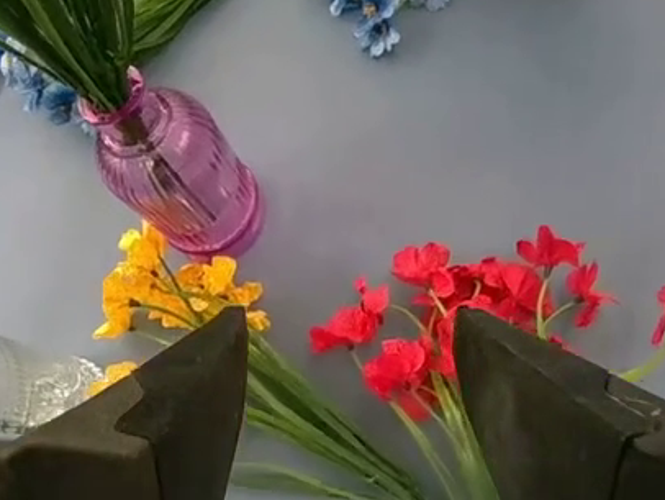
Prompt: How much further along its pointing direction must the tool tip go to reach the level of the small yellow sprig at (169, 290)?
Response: 0.16 m

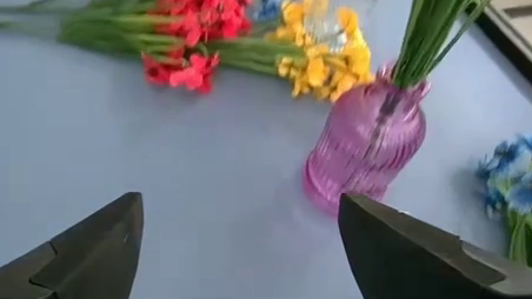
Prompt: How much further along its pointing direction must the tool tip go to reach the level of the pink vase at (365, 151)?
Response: 0.12 m

